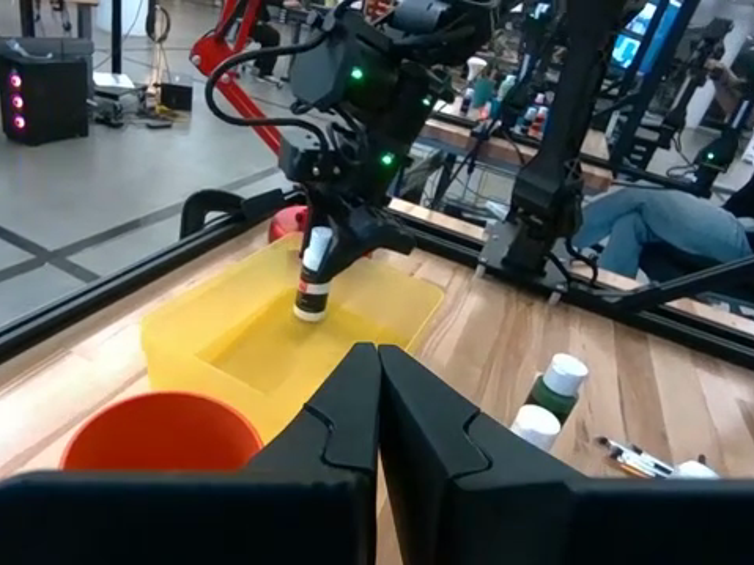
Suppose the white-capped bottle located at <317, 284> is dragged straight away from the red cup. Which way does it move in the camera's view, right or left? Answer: Right
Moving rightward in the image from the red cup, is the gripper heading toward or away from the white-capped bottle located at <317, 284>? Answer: Toward
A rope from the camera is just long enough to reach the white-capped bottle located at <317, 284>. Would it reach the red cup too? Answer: Yes
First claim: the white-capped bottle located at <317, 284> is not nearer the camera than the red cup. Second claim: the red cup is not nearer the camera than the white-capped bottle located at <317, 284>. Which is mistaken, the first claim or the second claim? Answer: The second claim
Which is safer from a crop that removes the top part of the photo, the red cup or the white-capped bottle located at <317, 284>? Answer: The red cup
